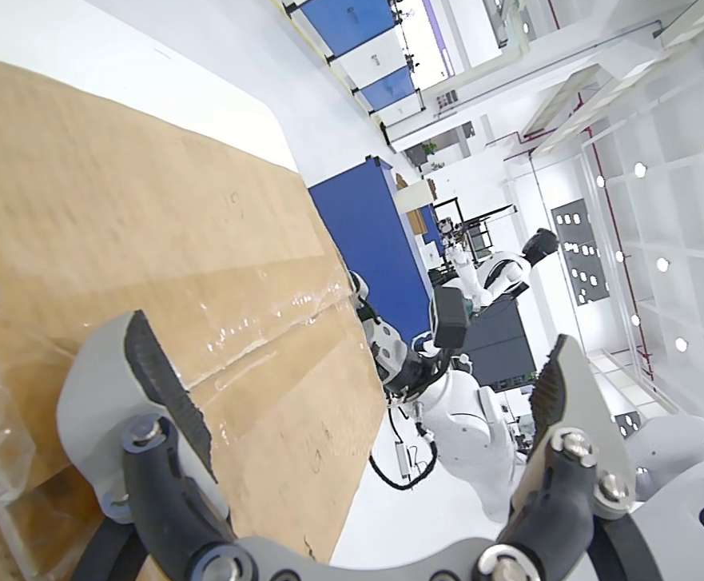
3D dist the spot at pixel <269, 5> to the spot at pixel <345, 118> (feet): 5
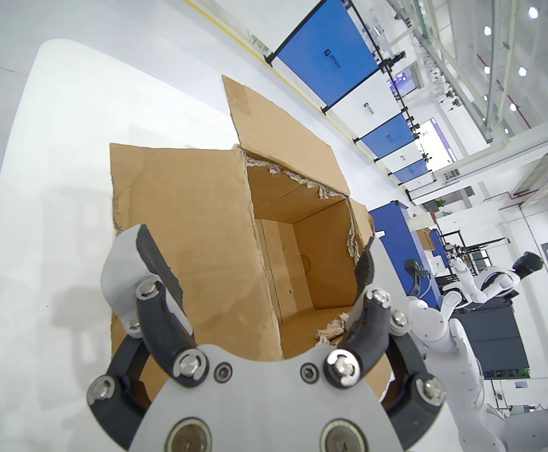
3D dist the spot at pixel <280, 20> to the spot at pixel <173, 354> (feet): 11
